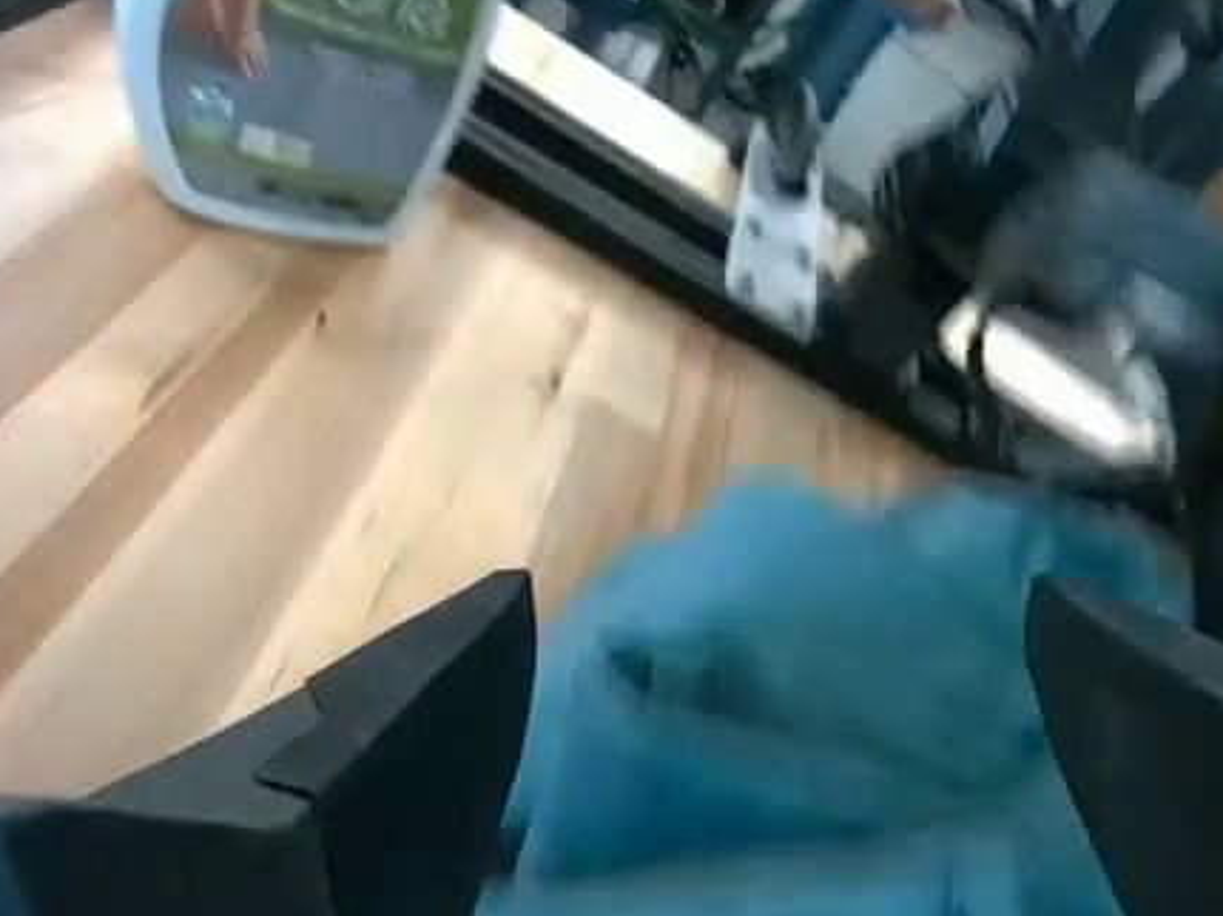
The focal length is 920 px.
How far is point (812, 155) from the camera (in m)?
0.554
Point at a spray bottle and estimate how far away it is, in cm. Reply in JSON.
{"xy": [305, 69], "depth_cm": 29.1}
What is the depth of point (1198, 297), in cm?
18.9
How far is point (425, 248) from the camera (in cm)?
37.9
